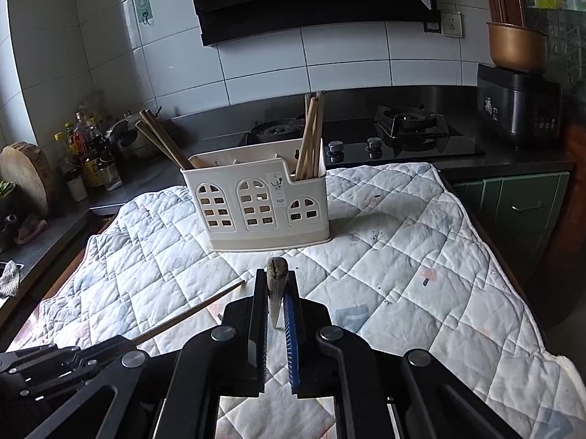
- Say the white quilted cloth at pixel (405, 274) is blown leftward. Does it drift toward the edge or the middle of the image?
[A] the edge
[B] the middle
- B
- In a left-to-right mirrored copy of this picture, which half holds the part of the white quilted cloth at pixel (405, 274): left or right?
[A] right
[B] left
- B
